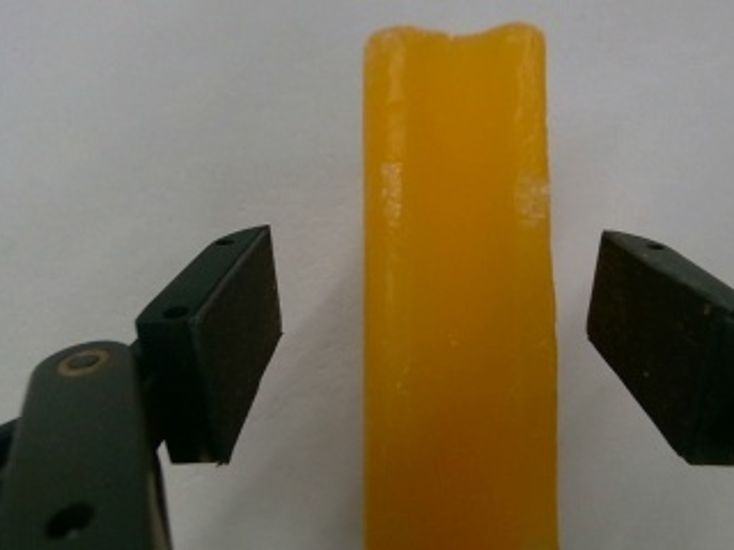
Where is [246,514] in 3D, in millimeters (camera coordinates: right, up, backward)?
(-33, -66, -139)

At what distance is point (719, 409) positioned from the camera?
0.232 feet

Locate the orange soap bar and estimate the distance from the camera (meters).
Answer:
(459, 301), 0.074 meters

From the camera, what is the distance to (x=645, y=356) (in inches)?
3.33

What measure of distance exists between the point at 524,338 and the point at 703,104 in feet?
0.378

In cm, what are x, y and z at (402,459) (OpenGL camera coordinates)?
(0.5, -2.7, -7.4)

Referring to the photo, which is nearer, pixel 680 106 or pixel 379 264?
pixel 379 264

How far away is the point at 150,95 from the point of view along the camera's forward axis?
6.02 inches

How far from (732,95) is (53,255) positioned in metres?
0.204

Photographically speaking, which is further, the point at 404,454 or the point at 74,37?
the point at 74,37

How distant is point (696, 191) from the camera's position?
13.6cm

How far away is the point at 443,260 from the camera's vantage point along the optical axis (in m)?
0.075

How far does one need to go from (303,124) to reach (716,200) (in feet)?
0.398

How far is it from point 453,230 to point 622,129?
95 millimetres

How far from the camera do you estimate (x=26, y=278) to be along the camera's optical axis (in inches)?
5.96

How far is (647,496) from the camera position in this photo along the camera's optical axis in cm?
12.9

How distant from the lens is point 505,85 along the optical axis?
0.075 metres
